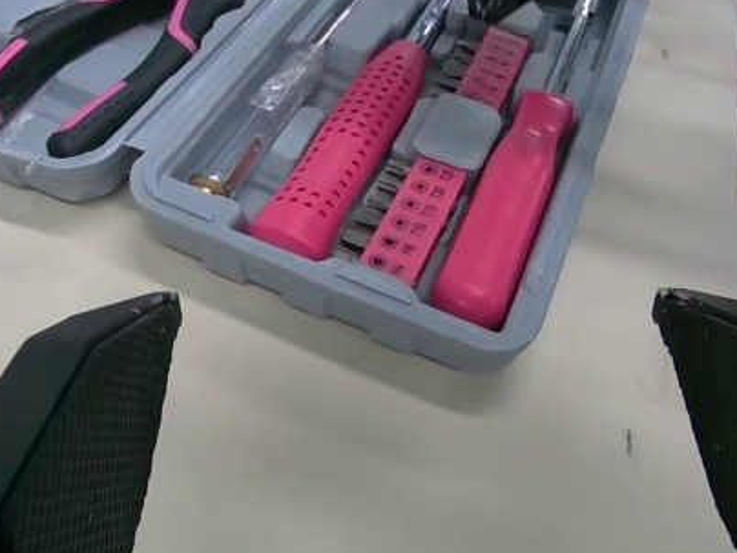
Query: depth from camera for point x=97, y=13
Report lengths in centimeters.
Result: 23.1 cm
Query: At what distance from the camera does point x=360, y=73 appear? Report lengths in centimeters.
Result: 22.9 cm
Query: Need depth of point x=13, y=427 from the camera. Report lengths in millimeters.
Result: 62 mm
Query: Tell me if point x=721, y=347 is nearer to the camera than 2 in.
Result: no
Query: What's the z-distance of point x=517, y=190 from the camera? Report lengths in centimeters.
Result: 19.5 cm
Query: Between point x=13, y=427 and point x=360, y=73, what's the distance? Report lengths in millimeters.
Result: 186 mm
